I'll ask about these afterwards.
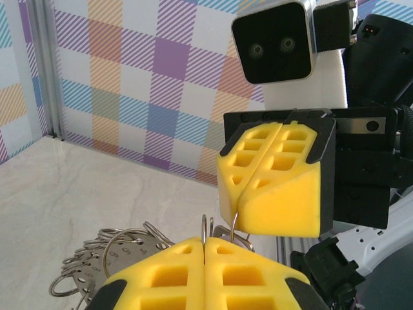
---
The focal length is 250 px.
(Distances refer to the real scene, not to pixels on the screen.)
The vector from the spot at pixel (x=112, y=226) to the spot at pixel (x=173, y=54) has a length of 43.1 cm.
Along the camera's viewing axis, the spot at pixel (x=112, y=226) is 54.8 cm out.
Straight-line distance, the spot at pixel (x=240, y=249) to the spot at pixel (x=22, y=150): 78.5 cm.
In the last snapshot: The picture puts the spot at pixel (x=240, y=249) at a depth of 8.0 cm.
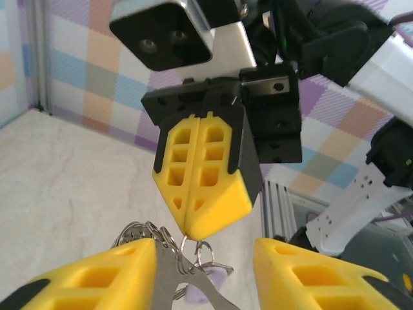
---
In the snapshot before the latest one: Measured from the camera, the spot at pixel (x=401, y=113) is 21.0 cm away.
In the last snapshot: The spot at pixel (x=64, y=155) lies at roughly 62.6 cm from the camera.
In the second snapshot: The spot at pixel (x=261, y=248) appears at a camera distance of 8.4 cm.
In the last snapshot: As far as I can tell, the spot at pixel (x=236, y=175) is 12.3 cm from the camera.
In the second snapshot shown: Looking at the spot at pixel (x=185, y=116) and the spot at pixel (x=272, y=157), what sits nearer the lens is the spot at pixel (x=185, y=116).
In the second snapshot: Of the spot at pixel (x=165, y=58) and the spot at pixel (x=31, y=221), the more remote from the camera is the spot at pixel (x=31, y=221).
